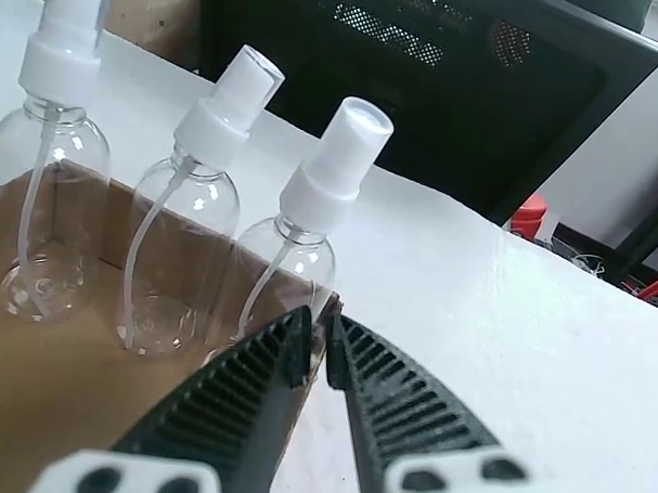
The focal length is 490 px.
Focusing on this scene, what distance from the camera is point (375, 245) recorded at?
382 millimetres

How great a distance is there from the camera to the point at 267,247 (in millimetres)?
189

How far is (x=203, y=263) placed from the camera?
0.224 meters

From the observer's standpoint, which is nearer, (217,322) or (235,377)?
(235,377)

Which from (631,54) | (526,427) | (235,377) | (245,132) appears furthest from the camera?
(631,54)

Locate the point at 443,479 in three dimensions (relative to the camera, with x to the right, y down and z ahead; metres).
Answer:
(0.018, 0.036, 0.075)

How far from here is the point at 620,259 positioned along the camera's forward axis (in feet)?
5.525

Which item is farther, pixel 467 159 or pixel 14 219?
pixel 467 159

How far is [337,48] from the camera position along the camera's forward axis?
55.0cm

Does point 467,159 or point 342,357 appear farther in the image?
point 467,159

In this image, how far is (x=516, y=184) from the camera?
580mm

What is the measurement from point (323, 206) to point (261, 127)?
0.316m

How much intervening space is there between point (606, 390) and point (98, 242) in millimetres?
356

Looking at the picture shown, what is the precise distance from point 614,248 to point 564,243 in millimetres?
163

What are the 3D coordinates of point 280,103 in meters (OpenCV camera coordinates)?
(-0.061, -0.180, 0.617)

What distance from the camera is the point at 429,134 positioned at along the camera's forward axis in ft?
1.888

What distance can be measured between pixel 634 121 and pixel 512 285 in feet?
4.722

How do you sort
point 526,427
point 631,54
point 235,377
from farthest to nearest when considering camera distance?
1. point 631,54
2. point 526,427
3. point 235,377

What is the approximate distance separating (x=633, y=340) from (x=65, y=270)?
43.8 centimetres

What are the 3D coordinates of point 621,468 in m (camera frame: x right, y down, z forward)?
(0.186, 0.141, 0.307)

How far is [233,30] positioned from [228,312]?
0.478m

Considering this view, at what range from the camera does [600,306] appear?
0.444 meters

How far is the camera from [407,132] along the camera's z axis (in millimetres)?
583
